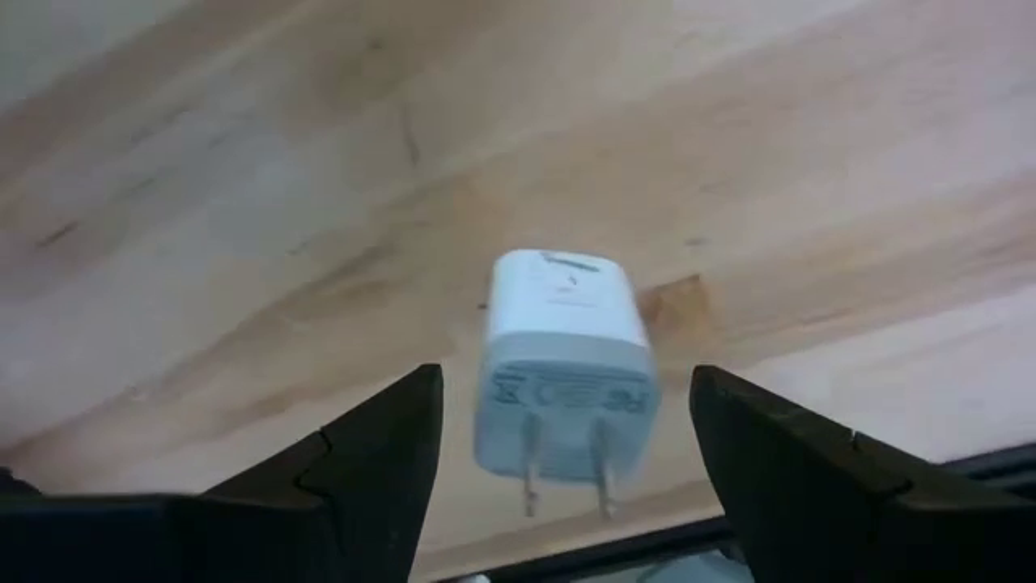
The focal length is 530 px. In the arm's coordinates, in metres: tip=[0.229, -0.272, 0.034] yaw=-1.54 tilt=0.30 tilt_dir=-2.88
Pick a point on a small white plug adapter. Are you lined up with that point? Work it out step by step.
Small white plug adapter: pixel (564, 365)
Going straight down, the gripper lands at: (571, 387)
Offset right in the image ≈ -0.003 m
Offset up in the image ≈ 0.017 m
Image right, in the arm's axes = (cos(yaw), sin(yaw)) = (cos(-1.54), sin(-1.54)) = (0.031, -1.000)
Image up, in the arm's axes = (-sin(yaw), cos(yaw)) = (1.000, 0.031)
Move = offset right × image right + offset up × image up = -0.003 × (0.031, -1.000) + 0.017 × (1.000, 0.031) = (0.017, 0.004) m
Goal = tip + move = (0.229, -0.272) + (0.017, 0.004) = (0.246, -0.268) m
Distance to move = √(0.017² + 0.004²) = 0.017 m
Lined up (within 0.02 m)? 0.017 < 0.02, so yes
